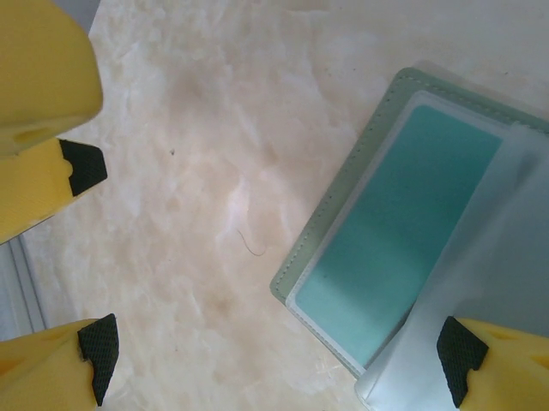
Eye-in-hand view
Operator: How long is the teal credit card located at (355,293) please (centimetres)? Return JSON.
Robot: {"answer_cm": 9.4}
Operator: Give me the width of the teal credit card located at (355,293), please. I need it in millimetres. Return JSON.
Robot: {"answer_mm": 37}
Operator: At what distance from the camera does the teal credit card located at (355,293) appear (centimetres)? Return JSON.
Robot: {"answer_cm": 12.1}
